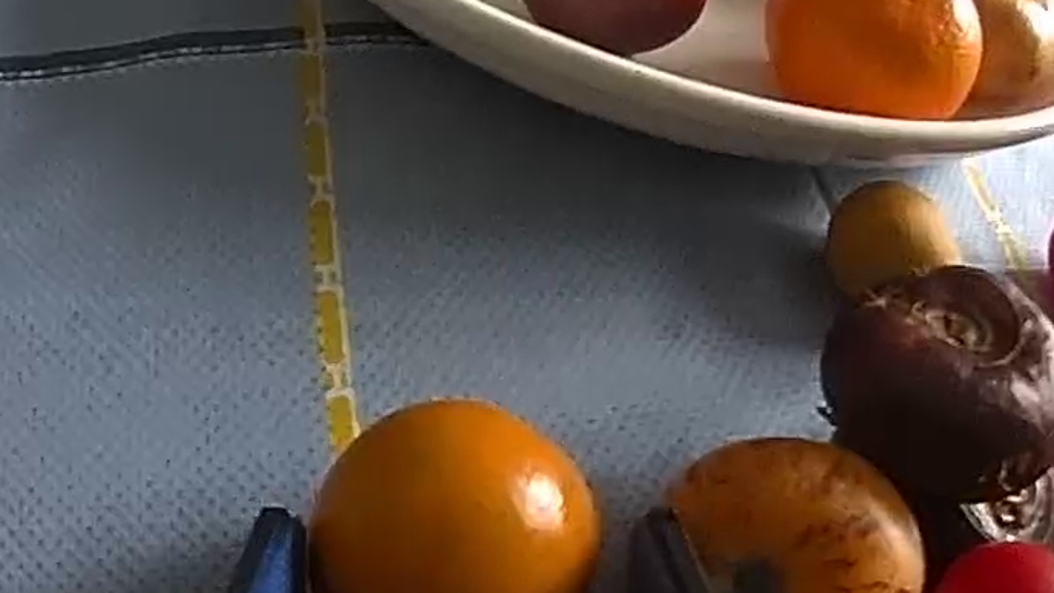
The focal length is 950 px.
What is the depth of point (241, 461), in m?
0.15
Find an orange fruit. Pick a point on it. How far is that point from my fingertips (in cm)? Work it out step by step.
Where the fingertips would meet: pixel (462, 549), depth: about 13.1 cm
Orange fruit: pixel (454, 538), depth: about 11.2 cm
Forward = object depth - fingertip depth = 11.2 - 13.1 = -1.9 cm
Right of the fingertips: about -0.1 cm
Down from the fingertips: about -0.6 cm
Distance = sqrt(forward^2 + right^2 + down^2) = sqrt((-1.9)^2 + (-0.1)^2 + (-0.6)^2) = 2.0 cm
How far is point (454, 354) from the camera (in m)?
0.16
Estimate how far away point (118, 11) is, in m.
0.21
